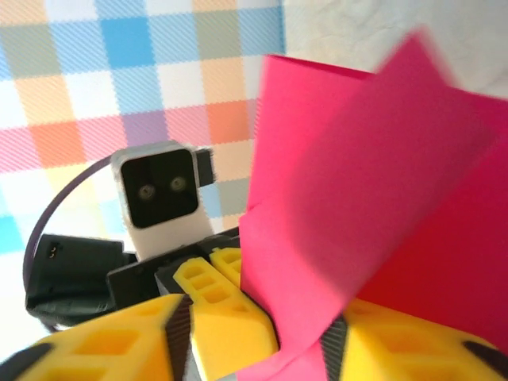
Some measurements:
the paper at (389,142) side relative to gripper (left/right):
Right
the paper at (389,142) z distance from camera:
5.4 cm
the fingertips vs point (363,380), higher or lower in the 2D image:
Higher
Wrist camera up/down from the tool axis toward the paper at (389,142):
Up
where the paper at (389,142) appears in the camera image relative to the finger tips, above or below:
Above
